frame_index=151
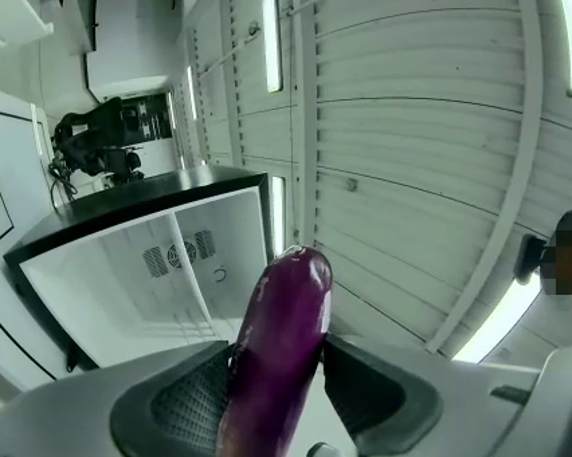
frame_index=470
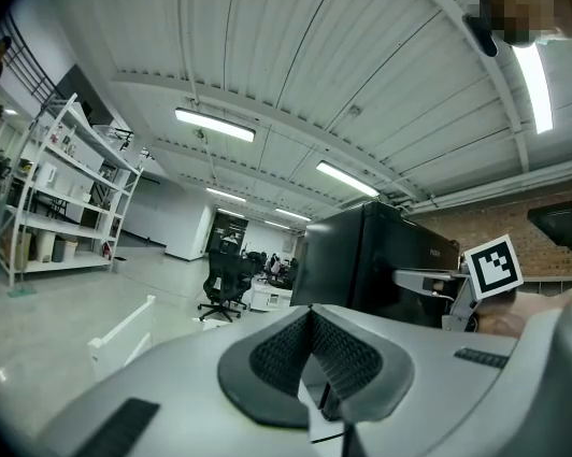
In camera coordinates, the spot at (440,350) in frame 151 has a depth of 1.7 meters.
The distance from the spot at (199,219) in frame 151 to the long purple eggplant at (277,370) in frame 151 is 0.5 meters.
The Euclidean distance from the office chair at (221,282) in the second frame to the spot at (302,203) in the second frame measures 3.4 meters.
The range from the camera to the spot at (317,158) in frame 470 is 2.7 meters.
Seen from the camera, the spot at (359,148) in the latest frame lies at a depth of 2.1 meters.
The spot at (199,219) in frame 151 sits 0.5 meters from the camera.
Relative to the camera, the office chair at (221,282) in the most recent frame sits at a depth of 2.1 meters.
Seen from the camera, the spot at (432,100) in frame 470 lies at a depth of 1.0 meters.
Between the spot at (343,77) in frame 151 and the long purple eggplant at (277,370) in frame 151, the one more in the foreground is the long purple eggplant at (277,370) in frame 151.
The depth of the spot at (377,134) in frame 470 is 1.7 meters.
